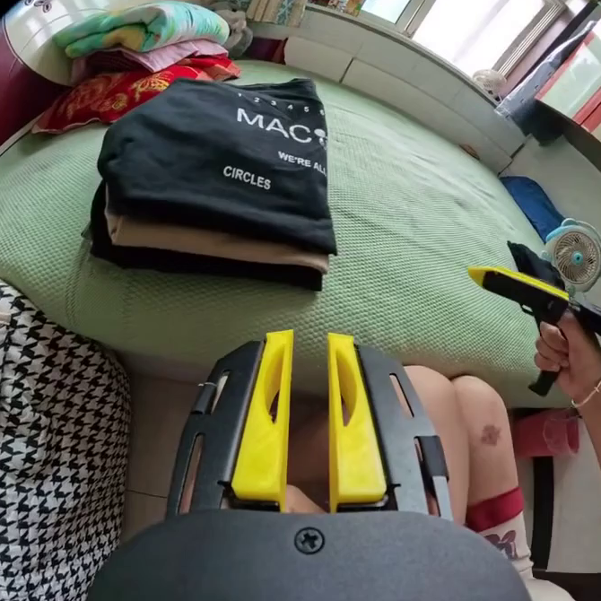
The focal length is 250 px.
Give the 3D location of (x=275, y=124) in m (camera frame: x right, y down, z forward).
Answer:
(-0.037, -0.250, 0.313)

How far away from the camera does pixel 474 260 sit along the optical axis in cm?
49.1

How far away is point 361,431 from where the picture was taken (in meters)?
0.071

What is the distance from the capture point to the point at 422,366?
0.322 metres

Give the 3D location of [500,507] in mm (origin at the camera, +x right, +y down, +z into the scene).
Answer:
(289, 278, 199)

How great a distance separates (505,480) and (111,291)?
0.579 meters

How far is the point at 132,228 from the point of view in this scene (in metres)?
0.196

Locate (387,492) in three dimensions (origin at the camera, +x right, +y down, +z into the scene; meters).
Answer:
(0.024, 0.053, 0.054)

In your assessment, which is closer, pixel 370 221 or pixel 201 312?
pixel 201 312

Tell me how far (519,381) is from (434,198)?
48.4cm

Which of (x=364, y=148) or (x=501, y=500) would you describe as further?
(x=364, y=148)

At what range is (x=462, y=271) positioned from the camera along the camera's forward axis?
1.490ft

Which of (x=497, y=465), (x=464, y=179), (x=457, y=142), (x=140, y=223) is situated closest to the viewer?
(x=140, y=223)

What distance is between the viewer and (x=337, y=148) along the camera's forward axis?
538 mm

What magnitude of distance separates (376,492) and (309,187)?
0.317 meters

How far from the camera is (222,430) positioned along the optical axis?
2.79 inches

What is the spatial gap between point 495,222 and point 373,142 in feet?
1.578

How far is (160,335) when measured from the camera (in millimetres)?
261

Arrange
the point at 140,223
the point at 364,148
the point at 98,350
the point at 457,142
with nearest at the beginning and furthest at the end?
the point at 140,223, the point at 98,350, the point at 364,148, the point at 457,142

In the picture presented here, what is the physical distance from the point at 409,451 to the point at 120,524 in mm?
679

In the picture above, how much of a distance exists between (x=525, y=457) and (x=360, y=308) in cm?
139.2

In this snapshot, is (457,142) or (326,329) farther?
(457,142)

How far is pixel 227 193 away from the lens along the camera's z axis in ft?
0.789
